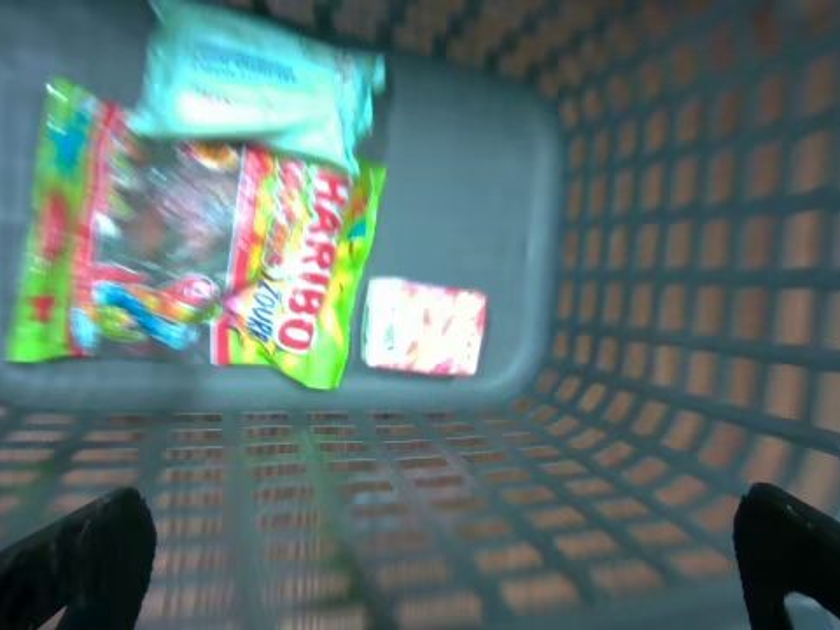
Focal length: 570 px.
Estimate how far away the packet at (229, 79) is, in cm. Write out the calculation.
Actual size ≈ 11.6 cm
Edges: (148, 64), (371, 107)
Size in pixels = √((371 - 148)² + (107 - 64)²) = 227 px
Distance = focal length · actual size / size in pixels = 570 · 11.6 / 227 = 29.1 cm
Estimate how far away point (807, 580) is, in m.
0.075
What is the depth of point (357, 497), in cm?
24.4
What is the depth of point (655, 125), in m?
0.330
